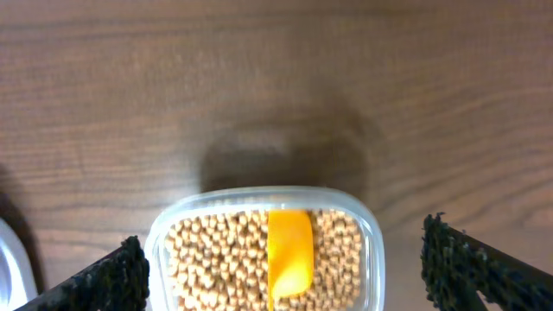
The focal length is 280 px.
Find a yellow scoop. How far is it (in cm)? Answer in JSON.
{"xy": [290, 233], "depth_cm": 18.7}
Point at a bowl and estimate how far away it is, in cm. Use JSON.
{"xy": [237, 199], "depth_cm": 18.0}
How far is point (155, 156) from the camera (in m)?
0.247
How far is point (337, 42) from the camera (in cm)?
22.5
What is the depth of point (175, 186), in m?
0.252
